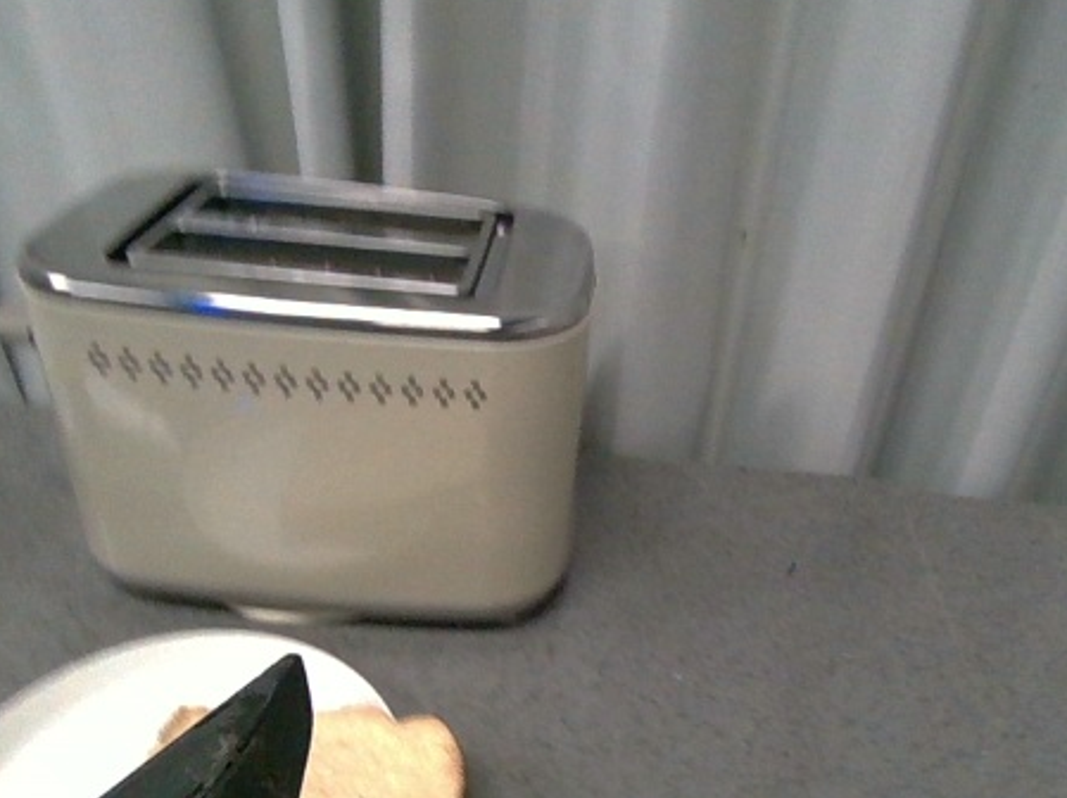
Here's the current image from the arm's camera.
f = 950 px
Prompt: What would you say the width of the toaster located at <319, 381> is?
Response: 9.3 inches

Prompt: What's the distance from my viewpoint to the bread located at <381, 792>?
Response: 14.7 inches

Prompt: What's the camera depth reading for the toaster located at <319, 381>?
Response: 15.9 inches

